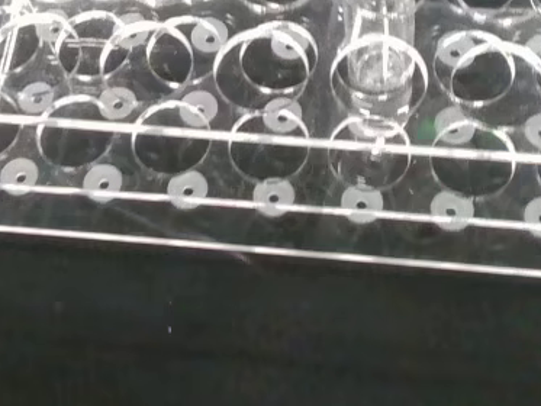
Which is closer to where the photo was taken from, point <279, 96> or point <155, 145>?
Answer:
The closer one is point <279, 96>.
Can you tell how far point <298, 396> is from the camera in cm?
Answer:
The camera is 22.5 centimetres from point <298, 396>.
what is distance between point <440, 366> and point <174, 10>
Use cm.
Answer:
That's roughly 11.0 centimetres.
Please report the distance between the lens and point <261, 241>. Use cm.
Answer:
Close to 24.0 centimetres.
